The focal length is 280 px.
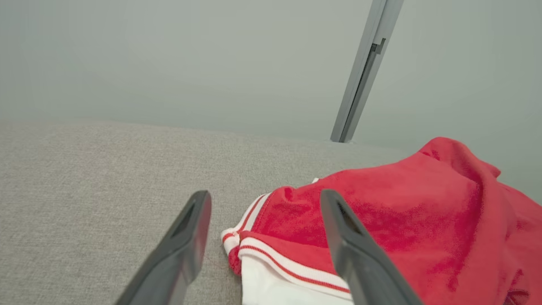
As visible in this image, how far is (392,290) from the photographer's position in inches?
2.44

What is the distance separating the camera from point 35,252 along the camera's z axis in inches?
7.15

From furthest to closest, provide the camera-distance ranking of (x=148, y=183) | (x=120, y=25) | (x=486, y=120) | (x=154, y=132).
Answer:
(x=486, y=120), (x=120, y=25), (x=154, y=132), (x=148, y=183)

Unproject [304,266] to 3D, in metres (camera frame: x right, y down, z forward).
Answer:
(0.023, 0.078, 0.181)

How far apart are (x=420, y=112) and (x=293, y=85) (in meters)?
0.360

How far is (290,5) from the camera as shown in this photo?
59.8 centimetres

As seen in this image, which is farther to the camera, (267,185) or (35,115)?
(35,115)

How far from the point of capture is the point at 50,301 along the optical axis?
0.155 meters

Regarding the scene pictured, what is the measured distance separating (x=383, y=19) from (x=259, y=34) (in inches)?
10.90

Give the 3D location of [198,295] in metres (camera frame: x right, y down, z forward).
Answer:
(-0.048, 0.093, 0.172)

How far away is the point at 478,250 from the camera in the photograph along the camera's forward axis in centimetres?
19.6

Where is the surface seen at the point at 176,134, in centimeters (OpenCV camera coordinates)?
(-13.1, -2.4, 38.8)

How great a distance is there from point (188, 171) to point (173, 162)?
0.025m

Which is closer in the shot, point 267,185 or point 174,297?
point 174,297

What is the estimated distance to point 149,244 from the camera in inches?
7.92

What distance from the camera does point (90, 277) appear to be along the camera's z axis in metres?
0.172

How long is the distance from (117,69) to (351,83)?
540mm

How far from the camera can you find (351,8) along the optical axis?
61.1 cm

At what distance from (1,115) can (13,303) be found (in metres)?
0.707

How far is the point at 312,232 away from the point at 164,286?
15.4 centimetres

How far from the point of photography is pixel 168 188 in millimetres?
263

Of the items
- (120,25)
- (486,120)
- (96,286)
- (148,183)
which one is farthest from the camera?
(486,120)

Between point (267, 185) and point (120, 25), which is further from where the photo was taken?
point (120, 25)
